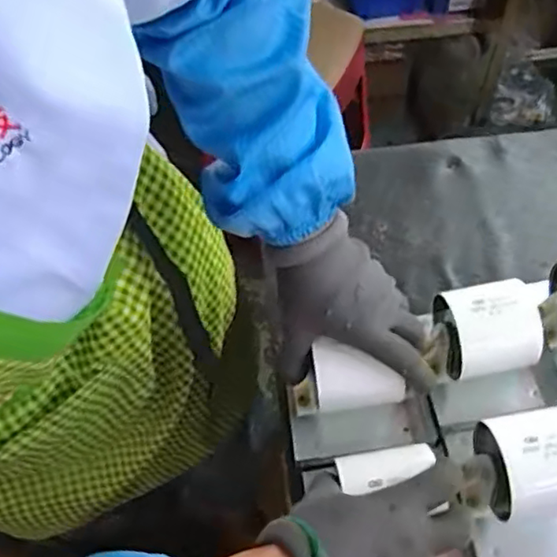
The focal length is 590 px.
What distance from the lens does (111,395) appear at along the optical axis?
0.52 meters

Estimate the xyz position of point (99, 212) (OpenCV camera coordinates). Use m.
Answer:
(-0.070, -0.026, 0.249)

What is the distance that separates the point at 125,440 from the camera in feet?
2.07

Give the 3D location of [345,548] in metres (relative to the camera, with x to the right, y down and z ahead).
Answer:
(0.040, 0.156, 0.334)

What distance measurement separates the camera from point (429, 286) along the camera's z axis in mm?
630

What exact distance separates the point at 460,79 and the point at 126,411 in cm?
181.2

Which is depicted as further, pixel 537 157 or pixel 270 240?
pixel 537 157

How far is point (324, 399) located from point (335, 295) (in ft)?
0.33

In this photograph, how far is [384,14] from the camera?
62.94 inches

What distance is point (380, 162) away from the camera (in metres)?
0.72

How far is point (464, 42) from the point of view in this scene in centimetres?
195.9

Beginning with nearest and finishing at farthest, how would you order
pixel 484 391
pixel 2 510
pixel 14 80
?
pixel 14 80 → pixel 484 391 → pixel 2 510

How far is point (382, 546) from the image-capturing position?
13.49 inches

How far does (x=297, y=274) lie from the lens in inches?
17.03

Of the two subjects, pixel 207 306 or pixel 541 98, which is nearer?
pixel 207 306

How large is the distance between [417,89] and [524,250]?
1612mm

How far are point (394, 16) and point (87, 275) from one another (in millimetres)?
1509

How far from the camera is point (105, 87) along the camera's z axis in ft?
0.71

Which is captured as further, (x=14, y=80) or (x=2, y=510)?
(x=2, y=510)

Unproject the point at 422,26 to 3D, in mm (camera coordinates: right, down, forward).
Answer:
(386, -659, 1556)

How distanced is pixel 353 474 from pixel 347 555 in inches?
3.65

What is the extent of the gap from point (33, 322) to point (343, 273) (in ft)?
0.74

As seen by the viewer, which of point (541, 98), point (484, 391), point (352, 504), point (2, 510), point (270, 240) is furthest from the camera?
point (541, 98)
